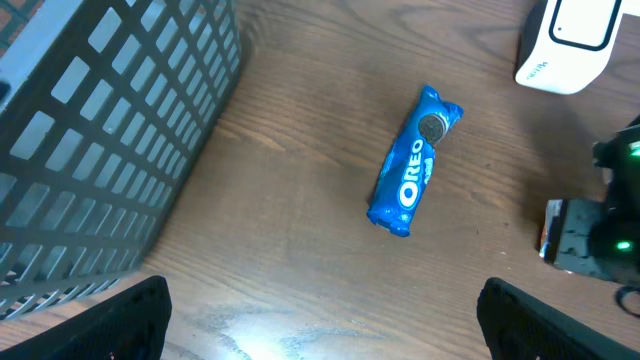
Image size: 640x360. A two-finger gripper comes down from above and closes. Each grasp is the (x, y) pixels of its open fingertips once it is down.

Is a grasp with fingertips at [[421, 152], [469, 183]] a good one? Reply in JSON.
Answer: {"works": false, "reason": "finger_hits_object"}

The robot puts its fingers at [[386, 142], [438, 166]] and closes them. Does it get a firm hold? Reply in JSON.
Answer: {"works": true}

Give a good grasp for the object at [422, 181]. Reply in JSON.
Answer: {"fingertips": [[389, 136], [436, 182]]}

